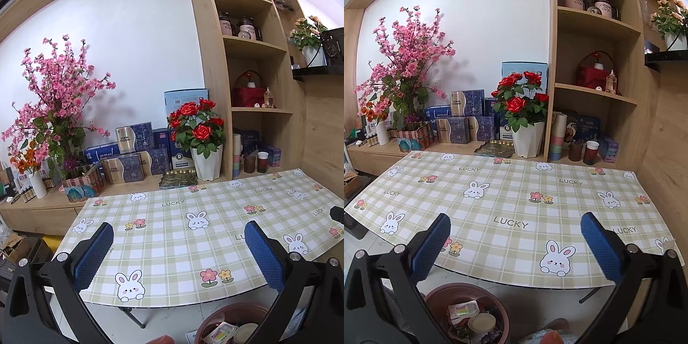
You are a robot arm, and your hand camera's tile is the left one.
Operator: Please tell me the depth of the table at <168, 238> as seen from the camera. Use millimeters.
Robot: 481 mm
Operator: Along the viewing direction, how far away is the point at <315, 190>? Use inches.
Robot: 22.1 in
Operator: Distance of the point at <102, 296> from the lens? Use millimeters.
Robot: 289 mm
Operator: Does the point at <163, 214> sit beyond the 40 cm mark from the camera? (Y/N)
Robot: Y
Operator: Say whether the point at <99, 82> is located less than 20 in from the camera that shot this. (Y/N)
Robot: N
